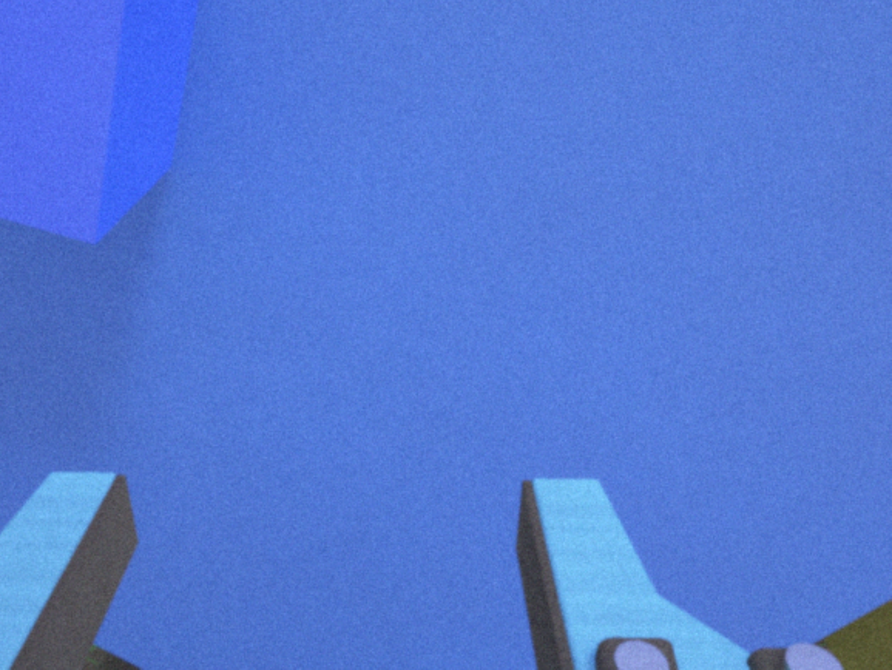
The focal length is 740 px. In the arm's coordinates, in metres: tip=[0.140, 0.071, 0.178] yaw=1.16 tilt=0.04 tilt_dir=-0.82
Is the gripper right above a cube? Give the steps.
Cube: at (42, 71)
Where the gripper would land: (372, 225)
Gap right in the image ≈ -0.051 m
Gap up in the image ≈ 0.043 m
Image right, in the arm's axes = (cos(yaw), sin(yaw)) = (cos(1.16), sin(1.16)) = (0.399, 0.917)
Image up, in the arm's axes = (-sin(yaw), cos(yaw)) = (-0.917, 0.399)
Move = gap right × image right + gap up × image up = -0.051 × (0.399, 0.917) + 0.043 × (-0.917, 0.399) = (-0.060, -0.030) m
Target = tip + move = (0.140, 0.071) + (-0.060, -0.030) = (0.080, 0.041) m
Length of the move = √((-0.060)² + (-0.030)²) = 0.067 m
Lined up (within 0.02 m)? 0.067 ≥ 0.02, so no
